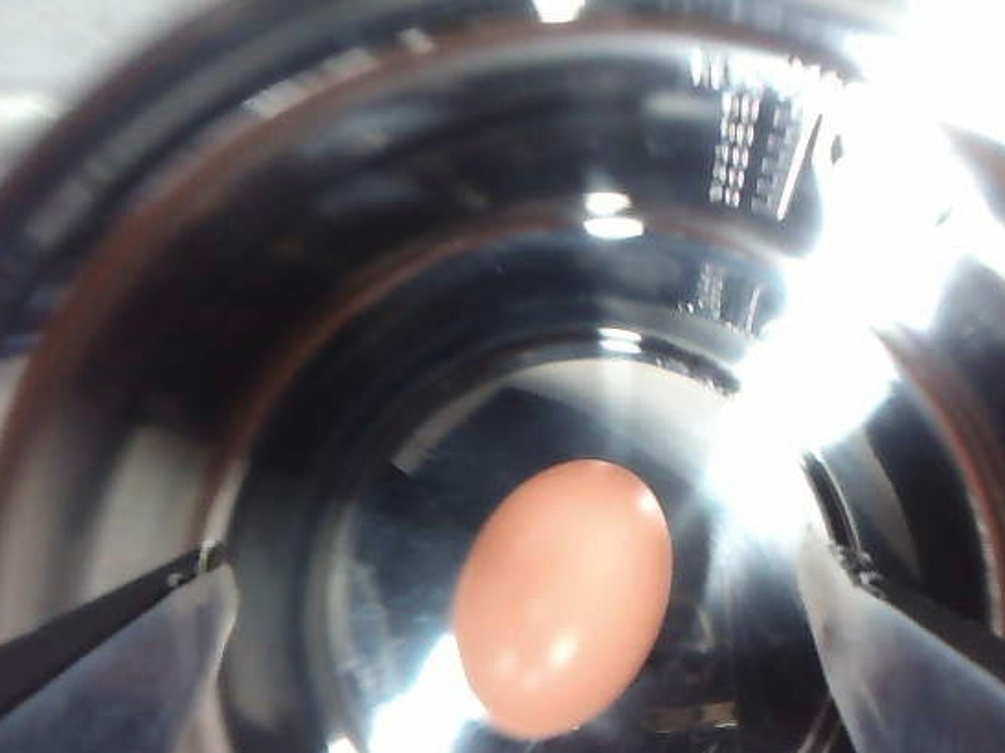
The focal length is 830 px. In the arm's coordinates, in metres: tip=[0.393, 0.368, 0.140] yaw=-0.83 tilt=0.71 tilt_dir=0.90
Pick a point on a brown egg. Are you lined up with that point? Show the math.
Brown egg: at (559, 608)
Going straight down, the gripper lands at: (538, 582)
Error right in the picture ≈ 0.004 m
Error up in the picture ≈ -0.005 m
Picture right, in the arm's axes = (cos(yaw), sin(yaw)) = (cos(-0.83), sin(-0.83)) = (0.675, -0.738)
Picture up, in the arm's axes = (-sin(yaw), cos(yaw)) = (0.738, 0.675)
Move = error right · picture right + error up · picture up = 0.004 · (0.675, -0.738) + (-0.005) · (0.738, 0.675) = (-0.001, -0.006) m
Goal = tip + move = (0.393, 0.368) + (-0.001, -0.006) = (0.392, 0.362) m
Distance to move = √((-0.001)² + (-0.006)²) = 0.006 m
Lined up (within 0.02 m)? 0.006 < 0.02, so yes
